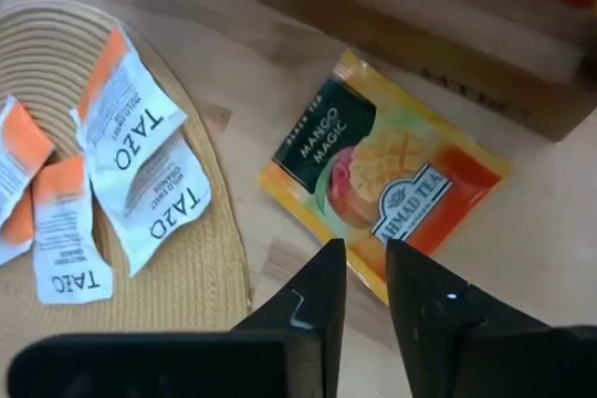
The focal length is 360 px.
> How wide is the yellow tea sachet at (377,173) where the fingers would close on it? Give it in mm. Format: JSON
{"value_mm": 76}
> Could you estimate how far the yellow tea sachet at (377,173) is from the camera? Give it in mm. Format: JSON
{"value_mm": 137}
